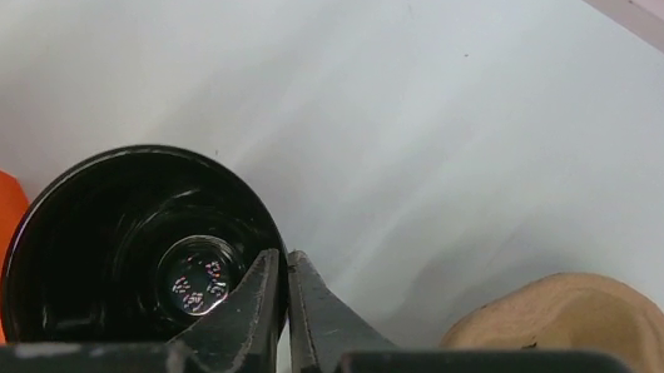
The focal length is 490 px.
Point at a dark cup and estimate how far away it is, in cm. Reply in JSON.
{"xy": [139, 240], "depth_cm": 20.3}
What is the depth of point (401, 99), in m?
0.313
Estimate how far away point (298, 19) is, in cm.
33.3
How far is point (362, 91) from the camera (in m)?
0.316
